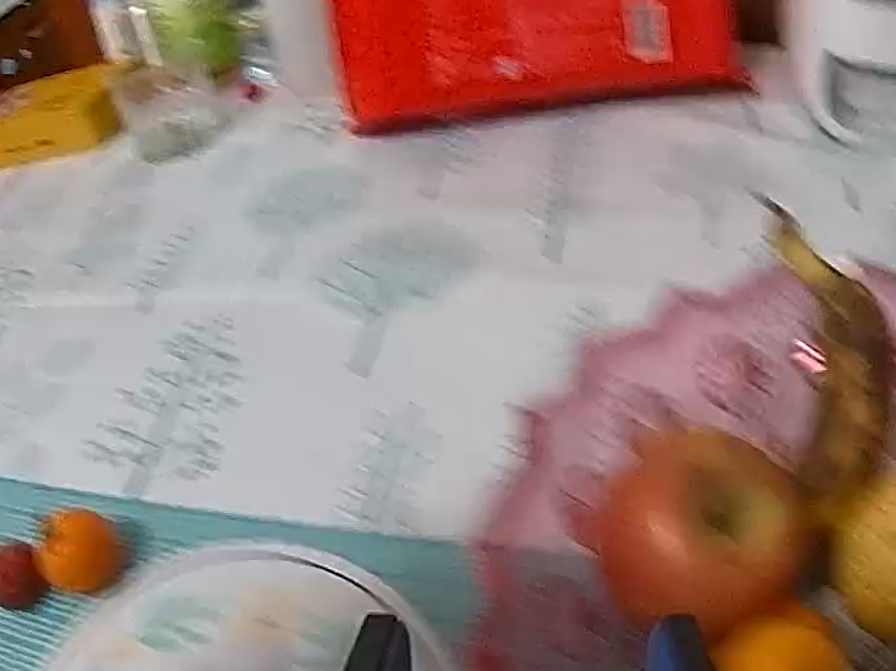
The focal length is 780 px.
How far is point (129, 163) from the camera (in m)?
0.567
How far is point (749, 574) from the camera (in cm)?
21.1
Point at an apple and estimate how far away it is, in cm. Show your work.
Location: (705, 531)
Endpoints: (606, 582), (789, 476)
Size in the image = sqrt((789 - 606)^2 + (582 - 476)^2) = 211 px
True size: about 6.3 cm
Distance from the camera = focal length * true size / size in the image = 780 * 6.3 / 211 = 23.3 cm
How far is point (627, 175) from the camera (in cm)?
47.2
